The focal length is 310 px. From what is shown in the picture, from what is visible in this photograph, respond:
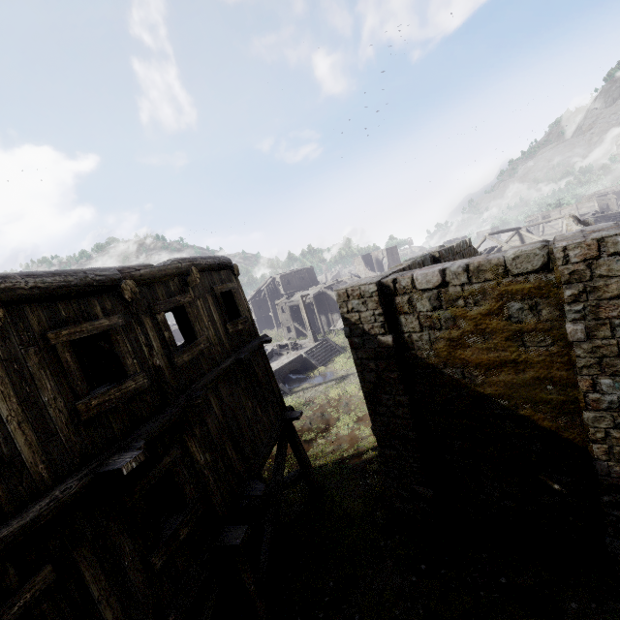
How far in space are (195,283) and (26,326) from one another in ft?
12.9

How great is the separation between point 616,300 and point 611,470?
3.16 meters

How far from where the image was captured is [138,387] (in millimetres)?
5602

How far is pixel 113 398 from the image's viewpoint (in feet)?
16.8

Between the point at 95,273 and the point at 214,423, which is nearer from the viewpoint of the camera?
the point at 95,273

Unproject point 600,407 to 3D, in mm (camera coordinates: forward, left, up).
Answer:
(5414, -5067, -1700)

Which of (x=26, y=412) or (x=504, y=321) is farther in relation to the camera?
(x=504, y=321)

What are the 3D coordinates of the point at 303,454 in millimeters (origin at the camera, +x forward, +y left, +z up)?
(11250, 229, -5256)

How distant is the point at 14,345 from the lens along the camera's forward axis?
13.6 ft

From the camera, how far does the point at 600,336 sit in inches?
202

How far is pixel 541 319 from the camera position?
5.85 m

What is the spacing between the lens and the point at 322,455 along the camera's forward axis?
49.8 feet

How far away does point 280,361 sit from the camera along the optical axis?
27.0 m

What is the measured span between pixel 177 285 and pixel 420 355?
6141 millimetres

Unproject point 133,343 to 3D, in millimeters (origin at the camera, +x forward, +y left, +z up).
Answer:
(5879, 3353, -634)

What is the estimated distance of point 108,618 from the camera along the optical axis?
4230mm

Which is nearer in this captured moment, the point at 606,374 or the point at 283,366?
the point at 606,374

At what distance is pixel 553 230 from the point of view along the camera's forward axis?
49.8 m

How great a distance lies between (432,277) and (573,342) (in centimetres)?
270

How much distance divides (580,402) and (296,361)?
22175mm

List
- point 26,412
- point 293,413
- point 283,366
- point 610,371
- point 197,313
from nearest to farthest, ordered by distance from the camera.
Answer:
point 26,412 → point 610,371 → point 197,313 → point 293,413 → point 283,366

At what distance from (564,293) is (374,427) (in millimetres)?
5625

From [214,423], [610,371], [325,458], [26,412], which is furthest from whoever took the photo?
[325,458]
